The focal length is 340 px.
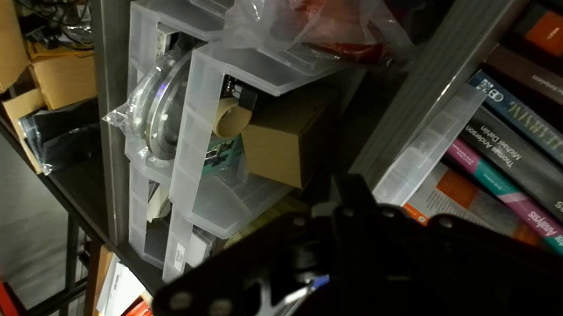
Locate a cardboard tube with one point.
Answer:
[232,118]

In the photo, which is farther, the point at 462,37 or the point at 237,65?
the point at 237,65

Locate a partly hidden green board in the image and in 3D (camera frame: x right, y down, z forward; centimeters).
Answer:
(221, 152), at (-9.3, -0.8, 53.3)

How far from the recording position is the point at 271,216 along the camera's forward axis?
64.7 cm

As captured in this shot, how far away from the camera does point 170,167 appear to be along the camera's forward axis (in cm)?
54.7

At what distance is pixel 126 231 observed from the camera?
75.7 centimetres

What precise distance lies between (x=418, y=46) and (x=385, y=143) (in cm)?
10.9

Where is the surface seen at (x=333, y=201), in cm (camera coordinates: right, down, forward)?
(2.3, 2.0, 15.2)

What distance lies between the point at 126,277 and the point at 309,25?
99.6cm

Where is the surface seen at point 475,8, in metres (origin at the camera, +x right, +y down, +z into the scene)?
(0.104, -0.080, 0.182)

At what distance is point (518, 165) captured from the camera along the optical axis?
1.125ft

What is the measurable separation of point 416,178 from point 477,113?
0.165 metres

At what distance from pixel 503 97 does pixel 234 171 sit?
1.347 ft

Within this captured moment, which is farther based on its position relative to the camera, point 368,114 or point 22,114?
point 22,114

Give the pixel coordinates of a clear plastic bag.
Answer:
(259, 20)

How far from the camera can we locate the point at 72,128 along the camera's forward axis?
80.9 centimetres

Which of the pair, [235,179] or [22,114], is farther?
[22,114]

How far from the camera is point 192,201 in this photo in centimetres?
51.3

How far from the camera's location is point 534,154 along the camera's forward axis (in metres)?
0.334

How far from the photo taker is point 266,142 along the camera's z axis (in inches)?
19.52
